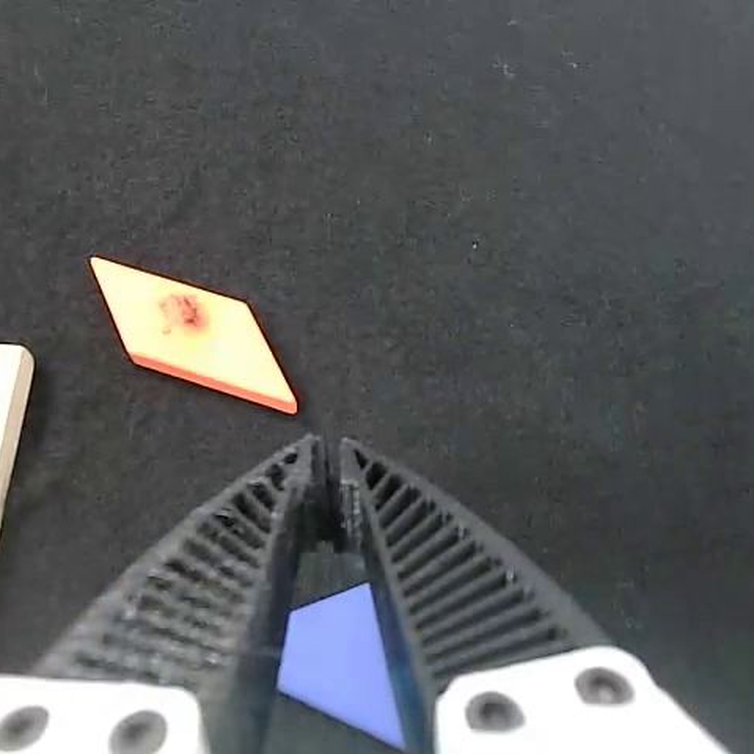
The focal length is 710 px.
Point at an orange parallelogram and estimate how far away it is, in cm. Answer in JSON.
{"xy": [195, 333], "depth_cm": 19.8}
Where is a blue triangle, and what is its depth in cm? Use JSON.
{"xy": [338, 662], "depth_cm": 16.3}
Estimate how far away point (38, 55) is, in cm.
25.7
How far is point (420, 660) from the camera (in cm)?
8.4
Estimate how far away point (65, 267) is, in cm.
21.5
